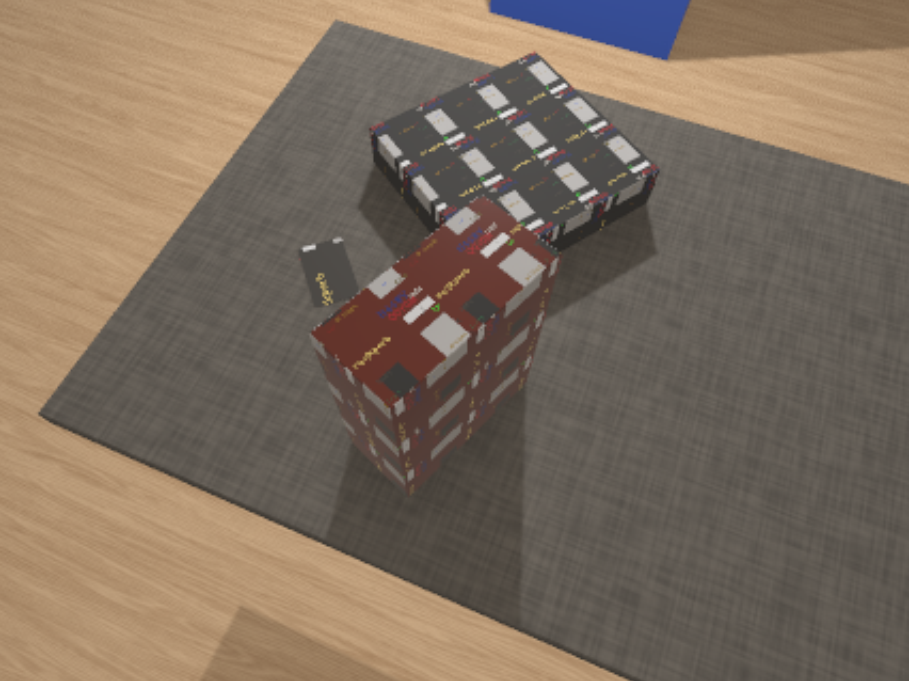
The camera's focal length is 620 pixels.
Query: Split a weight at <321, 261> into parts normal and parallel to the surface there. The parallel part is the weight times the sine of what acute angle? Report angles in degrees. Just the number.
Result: 0
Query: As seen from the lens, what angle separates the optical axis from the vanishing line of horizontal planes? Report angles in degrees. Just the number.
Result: 61
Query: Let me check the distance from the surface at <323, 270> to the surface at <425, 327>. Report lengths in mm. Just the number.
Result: 331
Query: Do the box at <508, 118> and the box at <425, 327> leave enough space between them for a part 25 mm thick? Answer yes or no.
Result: yes
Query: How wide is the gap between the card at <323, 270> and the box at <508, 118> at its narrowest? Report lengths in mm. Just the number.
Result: 93
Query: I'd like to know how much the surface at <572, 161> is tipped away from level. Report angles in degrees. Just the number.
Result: 0
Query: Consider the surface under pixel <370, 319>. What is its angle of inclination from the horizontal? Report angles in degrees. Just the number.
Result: 0
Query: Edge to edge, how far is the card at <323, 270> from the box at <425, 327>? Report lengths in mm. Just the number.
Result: 127
